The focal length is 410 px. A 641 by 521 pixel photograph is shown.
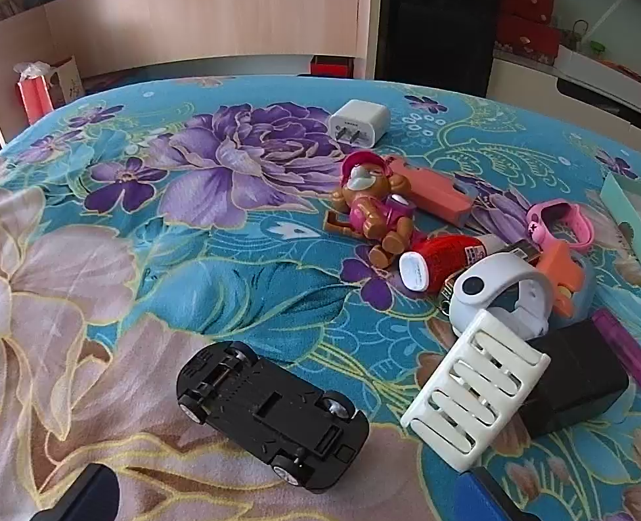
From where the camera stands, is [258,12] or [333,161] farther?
[258,12]

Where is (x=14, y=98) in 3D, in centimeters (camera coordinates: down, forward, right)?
(-65.1, 104.4, -102.7)

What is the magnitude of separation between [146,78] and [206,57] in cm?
39.3

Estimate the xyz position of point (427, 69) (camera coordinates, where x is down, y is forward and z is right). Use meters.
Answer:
(-0.648, 1.206, 0.358)

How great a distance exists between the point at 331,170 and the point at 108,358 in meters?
0.205

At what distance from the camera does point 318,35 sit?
130.8 cm

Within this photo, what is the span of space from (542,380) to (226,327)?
0.143 metres

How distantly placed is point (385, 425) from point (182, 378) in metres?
0.083

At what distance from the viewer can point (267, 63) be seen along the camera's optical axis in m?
1.531

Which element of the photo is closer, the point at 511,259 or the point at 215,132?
the point at 511,259

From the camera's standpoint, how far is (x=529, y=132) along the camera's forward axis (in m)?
0.398

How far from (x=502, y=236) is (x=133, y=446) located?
0.833 feet

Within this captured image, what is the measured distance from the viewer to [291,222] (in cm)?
24.6

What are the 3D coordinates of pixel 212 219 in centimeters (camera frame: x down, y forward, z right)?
(-2.7, 24.5, -6.6)

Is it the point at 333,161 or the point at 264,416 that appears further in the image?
the point at 333,161

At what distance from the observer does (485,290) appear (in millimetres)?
156

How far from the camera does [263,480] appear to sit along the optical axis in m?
0.132

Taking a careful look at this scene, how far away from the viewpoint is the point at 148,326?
178mm

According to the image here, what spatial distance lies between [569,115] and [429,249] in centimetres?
148.0

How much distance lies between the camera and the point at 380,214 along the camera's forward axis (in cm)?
21.3

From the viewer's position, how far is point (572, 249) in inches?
8.96

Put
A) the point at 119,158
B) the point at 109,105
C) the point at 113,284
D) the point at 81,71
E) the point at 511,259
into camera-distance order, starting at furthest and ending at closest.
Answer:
the point at 81,71, the point at 109,105, the point at 119,158, the point at 113,284, the point at 511,259

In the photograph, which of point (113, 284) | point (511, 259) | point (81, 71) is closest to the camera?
point (511, 259)
